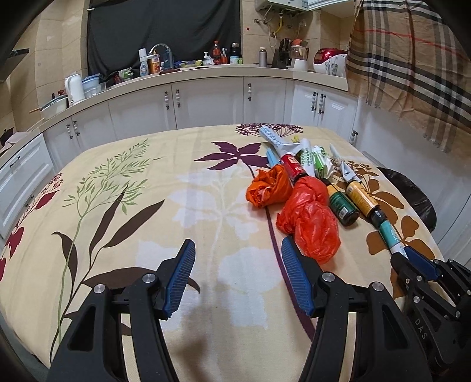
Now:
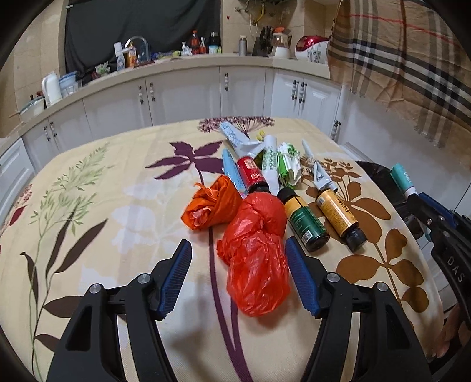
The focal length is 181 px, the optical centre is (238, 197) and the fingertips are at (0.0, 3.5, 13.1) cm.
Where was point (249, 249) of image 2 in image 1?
[311, 211]
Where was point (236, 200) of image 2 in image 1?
[288, 184]
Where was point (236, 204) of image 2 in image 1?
[288, 187]
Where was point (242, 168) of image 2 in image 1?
[286, 162]
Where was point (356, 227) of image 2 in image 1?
[378, 208]
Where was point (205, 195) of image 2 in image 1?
[266, 178]
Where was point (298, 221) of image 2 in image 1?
[336, 201]
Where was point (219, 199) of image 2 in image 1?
[277, 182]
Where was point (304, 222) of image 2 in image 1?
[340, 202]
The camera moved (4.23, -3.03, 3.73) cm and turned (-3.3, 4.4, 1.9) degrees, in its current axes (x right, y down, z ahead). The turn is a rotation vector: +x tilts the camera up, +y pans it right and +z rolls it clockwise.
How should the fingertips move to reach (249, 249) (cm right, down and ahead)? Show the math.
Same point in image 1: (311, 211)
Lens distortion: small
With the camera's turn undone = (311, 211) rotated by (3.3, -4.4, -1.9) degrees = (295, 198)
Disparity in y = 198 - 249 = -51 px
Pixels from centre = 198 - 197 = 1 px
Depth = (focal length * move down - pixels from centre * move ahead) / disparity = (181 * (-3.03) - 1 * 3.73) / (-51) = (-548.43 - 3.73) / (-51) = -552.16 / (-51) = 10.8 cm
Right of the camera ≈ 0.7 cm
Down from the camera ≈ 3.3 cm
Offset = (right, down, depth) - fingertips = (0.7, 3.3, 10.8) - (0.0, 3.5, 13.1) = (0.7, -0.2, -2.3) cm
Is that point where the fingertips would close? yes
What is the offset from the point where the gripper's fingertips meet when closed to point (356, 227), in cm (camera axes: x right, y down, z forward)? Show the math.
Same point in image 1: (378, 208)
Lens distortion: too large to triangulate
Depth by eye ≈ 14.3 cm
Right of the camera ≈ 11.2 cm
Down from the camera ≈ 2.9 cm
Offset = (right, down, depth) - fingertips = (11.2, 2.9, 14.3) - (0.0, 3.5, 13.1) = (11.2, -0.6, 1.2) cm
Is that point where the fingertips would close? no
